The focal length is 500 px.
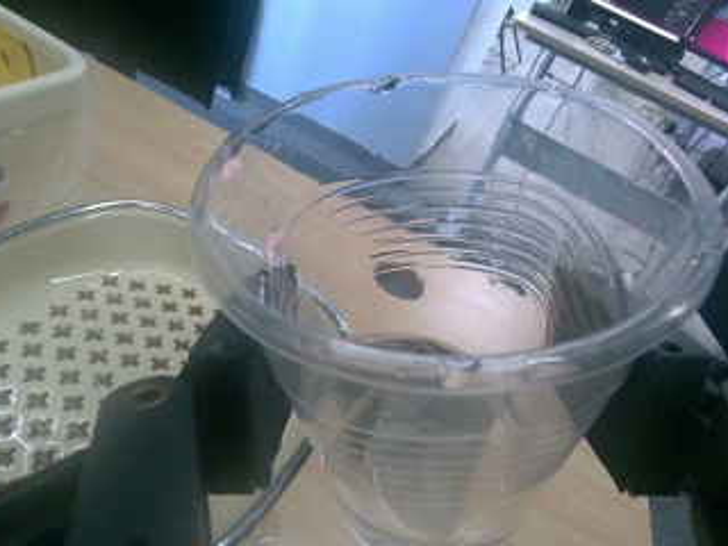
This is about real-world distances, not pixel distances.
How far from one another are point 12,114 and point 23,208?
0.06m

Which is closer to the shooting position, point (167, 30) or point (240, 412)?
point (240, 412)

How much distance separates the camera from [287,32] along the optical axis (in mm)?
1811

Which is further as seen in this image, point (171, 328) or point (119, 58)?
point (119, 58)

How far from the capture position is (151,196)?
43.3cm

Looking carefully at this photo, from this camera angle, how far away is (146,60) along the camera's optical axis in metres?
1.53

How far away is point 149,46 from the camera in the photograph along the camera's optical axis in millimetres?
1508

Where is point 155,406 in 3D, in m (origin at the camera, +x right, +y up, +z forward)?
(-0.027, -0.017, 0.066)

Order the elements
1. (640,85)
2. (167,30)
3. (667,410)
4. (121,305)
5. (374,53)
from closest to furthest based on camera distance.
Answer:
(667,410) < (121,305) < (640,85) < (167,30) < (374,53)

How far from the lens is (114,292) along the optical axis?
8.63 inches

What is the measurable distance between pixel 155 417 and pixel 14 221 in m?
0.27

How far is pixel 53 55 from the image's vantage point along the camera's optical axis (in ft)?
0.89

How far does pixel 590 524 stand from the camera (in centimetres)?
33.0

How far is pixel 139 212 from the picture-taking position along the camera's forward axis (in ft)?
0.74

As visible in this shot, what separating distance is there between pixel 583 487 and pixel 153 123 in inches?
20.44

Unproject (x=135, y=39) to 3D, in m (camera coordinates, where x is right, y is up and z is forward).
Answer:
(-0.681, 0.697, 1.492)

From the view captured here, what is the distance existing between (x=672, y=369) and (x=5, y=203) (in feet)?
0.99
